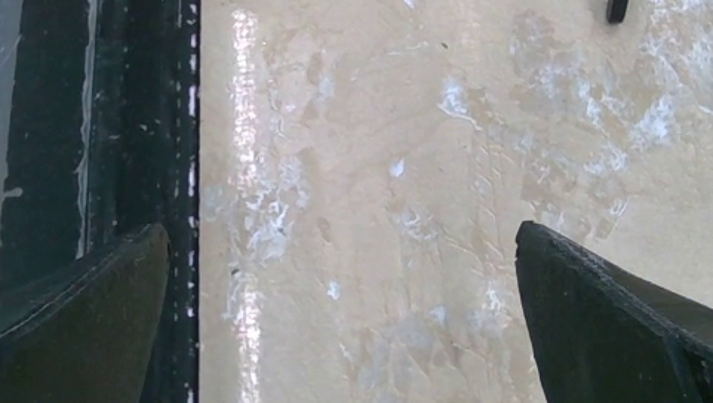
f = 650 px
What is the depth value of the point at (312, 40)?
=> 35.9 cm
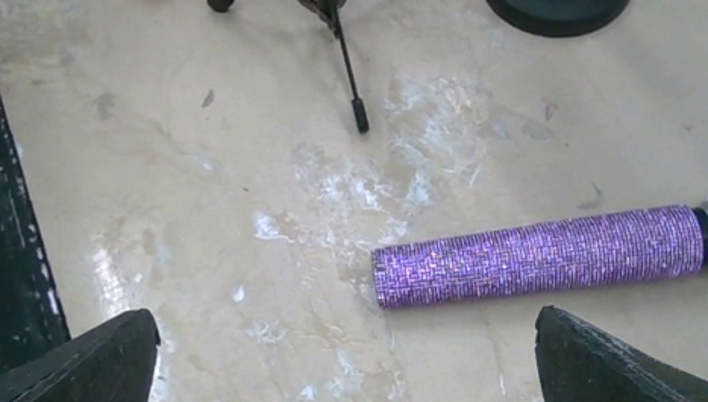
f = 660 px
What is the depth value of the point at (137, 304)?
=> 41.5 cm
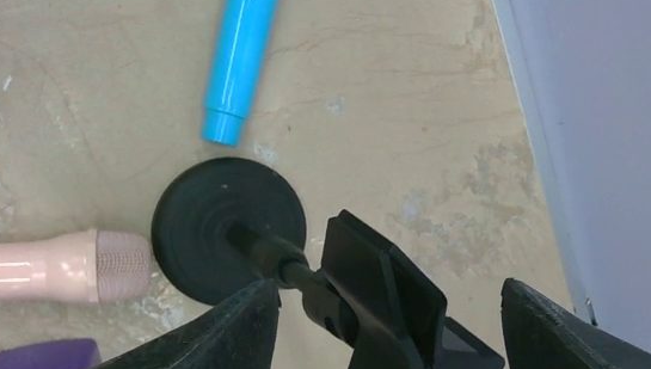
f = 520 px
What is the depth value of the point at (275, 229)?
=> 39.2 cm
